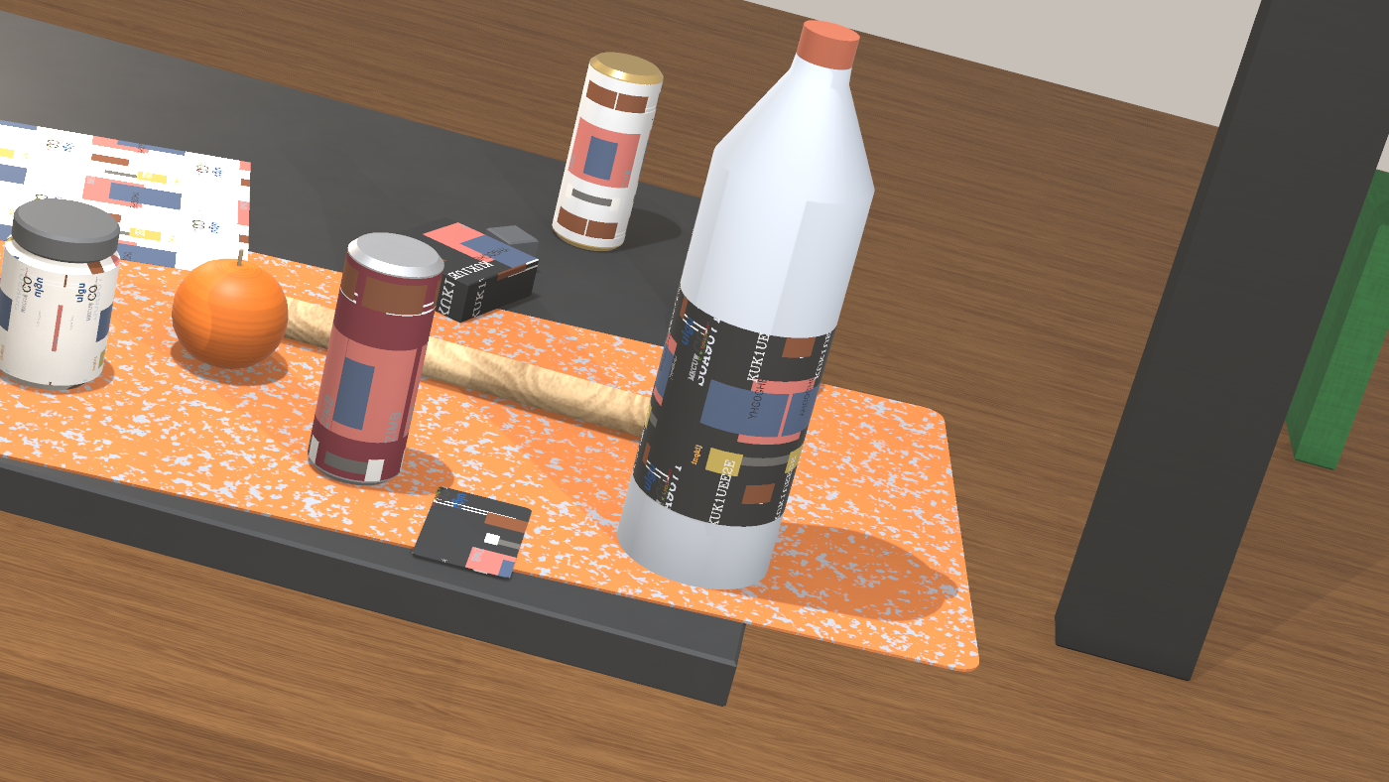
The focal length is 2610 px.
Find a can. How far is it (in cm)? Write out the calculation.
Location: (607, 151)
Edge pixels: (585, 248), (630, 54)
Span in the image = √((630 - 585)² + (248 - 54)²) = 199 px
Physical span ≈ 14.0 cm
Depth = focal length · physical span / span in the image = 2610 · 14.0 / 199 = 183.6 cm
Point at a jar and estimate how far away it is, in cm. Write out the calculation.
Location: (58, 293)
Edge pixels: (43, 388), (69, 201)
Span in the image = √((69 - 43)² + (388 - 201)²) = 189 px
Physical span ≈ 10.5 cm
Depth = focal length · physical span / span in the image = 2610 · 10.5 / 189 = 145.0 cm
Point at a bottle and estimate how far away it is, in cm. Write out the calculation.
Location: (752, 325)
Edge pixels: (678, 582), (835, 24)
Span in the image = √((835 - 678)² + (582 - 24)²) = 580 px
Physical span ≈ 31.7 cm
Depth = focal length · physical span / span in the image = 2610 · 31.7 / 580 = 142.7 cm
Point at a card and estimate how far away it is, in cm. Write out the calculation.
Location: (472, 532)
Edge pixels: (426, 520), (520, 544)
Span in the image = √((520 - 426)² + (544 - 520)²) = 97 px
Physical span ≈ 5.3 cm
Depth = focal length · physical span / span in the image = 2610 · 5.3 / 97 = 142.6 cm
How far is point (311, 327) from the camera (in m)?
1.59
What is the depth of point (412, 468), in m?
1.49
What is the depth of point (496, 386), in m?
1.58
